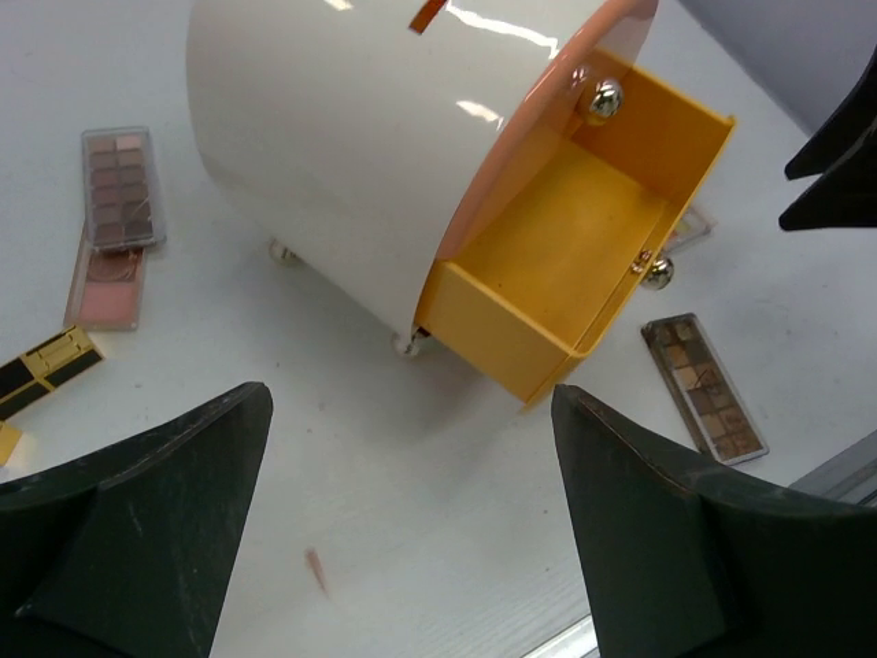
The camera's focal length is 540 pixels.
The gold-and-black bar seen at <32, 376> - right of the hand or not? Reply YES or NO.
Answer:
NO.
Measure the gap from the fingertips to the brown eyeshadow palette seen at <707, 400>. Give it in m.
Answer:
0.374 m.
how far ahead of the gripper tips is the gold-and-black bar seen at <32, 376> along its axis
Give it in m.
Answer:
0.112 m.
